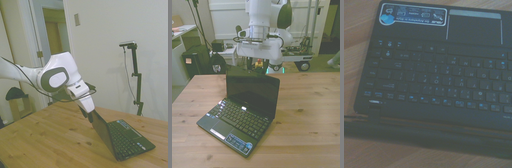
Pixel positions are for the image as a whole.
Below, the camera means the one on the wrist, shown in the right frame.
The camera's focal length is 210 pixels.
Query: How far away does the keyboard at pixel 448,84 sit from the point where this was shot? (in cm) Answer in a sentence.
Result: Along the camera's viewing axis, the keyboard at pixel 448,84 is 29.8 centimeters out.
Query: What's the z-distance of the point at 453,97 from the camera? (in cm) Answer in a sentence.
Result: The camera sees the point at 453,97 at a depth of 29.2 centimeters.
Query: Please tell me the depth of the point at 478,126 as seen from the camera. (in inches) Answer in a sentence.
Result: The camera sees the point at 478,126 at a depth of 11.0 inches.
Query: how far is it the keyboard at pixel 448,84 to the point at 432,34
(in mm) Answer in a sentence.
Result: The actual distance between the keyboard at pixel 448,84 and the point at 432,34 is close to 83 millimeters.
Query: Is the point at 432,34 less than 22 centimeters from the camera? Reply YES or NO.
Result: NO
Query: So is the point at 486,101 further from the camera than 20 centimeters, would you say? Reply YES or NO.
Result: YES
